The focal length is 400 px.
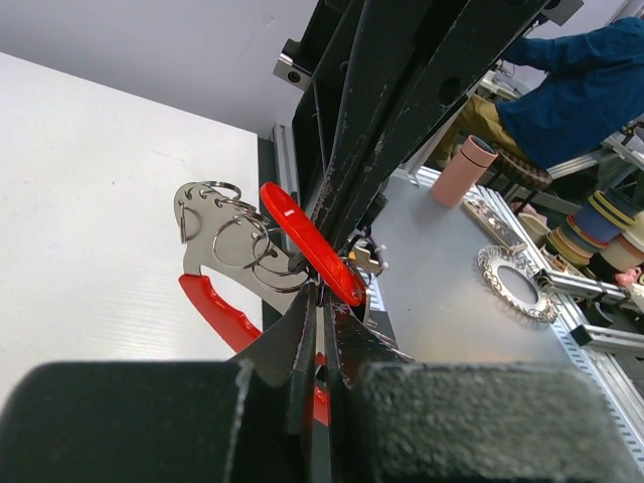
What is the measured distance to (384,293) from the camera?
0.530m

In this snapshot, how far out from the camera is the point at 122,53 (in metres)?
0.609

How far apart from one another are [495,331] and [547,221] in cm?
269.3

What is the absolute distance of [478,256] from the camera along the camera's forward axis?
0.698 meters

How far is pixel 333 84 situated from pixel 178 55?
0.566 meters

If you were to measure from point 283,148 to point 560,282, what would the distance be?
56.7cm

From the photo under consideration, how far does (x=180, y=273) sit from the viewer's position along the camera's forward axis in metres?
0.417

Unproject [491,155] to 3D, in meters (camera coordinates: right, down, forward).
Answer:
(0.309, -0.170, 0.724)

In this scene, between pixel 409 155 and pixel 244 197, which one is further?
pixel 244 197

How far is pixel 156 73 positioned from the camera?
63.8cm

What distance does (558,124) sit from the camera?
1579 mm

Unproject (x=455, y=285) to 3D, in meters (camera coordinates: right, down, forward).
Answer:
(0.205, 0.058, 0.614)

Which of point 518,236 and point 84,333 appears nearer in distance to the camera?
point 84,333

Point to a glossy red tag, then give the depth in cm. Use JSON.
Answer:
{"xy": [313, 247], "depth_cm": 13.5}

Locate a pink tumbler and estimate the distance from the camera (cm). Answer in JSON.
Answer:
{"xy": [462, 171], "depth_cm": 74.8}

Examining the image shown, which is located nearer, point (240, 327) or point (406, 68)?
point (406, 68)

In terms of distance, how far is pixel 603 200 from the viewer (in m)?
2.102

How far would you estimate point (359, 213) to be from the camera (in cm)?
14.7
